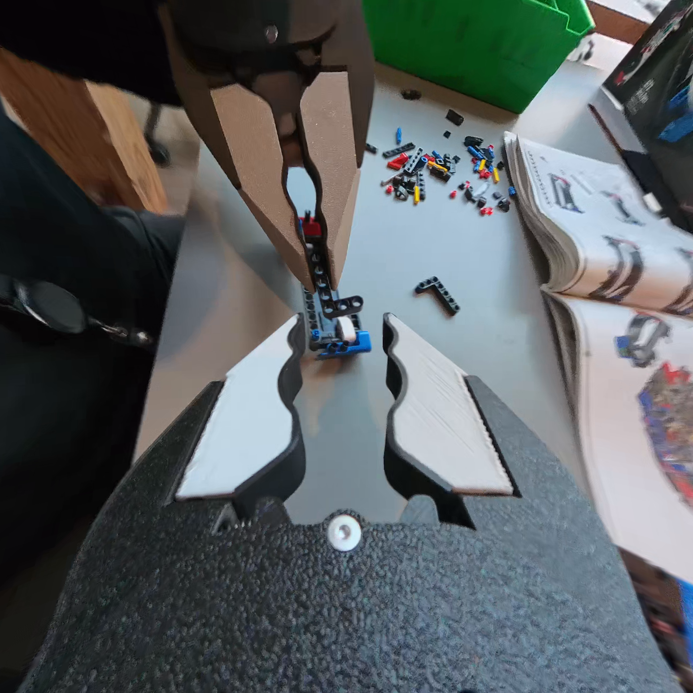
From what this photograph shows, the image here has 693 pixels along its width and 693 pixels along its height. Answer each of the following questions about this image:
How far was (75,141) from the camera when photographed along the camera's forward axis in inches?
28.21

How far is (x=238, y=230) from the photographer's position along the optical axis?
0.248 metres

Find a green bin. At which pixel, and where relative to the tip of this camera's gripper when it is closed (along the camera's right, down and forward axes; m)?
[469, 45], offset (0.158, -0.373, 0.221)

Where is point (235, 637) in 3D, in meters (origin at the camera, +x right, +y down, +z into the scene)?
(-0.015, 0.040, 0.040)

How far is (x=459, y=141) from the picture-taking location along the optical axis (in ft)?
1.222

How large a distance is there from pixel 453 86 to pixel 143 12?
0.395 meters

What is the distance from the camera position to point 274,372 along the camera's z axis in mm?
96

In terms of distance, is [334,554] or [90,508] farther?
[90,508]

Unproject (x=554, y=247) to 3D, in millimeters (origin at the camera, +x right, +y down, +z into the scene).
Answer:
(204, -98, 286)

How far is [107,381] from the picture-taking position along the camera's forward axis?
0.629ft

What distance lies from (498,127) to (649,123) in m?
0.293

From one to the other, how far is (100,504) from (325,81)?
31.2 centimetres

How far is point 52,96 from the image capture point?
63.4 centimetres

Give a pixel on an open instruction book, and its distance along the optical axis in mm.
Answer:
(618, 262), 257 mm

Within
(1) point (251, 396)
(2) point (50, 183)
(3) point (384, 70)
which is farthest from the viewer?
(3) point (384, 70)

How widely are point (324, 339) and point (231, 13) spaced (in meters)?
0.159

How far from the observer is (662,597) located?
0.488ft

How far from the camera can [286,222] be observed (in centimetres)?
15.0

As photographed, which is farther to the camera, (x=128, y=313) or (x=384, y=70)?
(x=384, y=70)

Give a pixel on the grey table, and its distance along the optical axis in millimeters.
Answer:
(492, 349), 252 millimeters
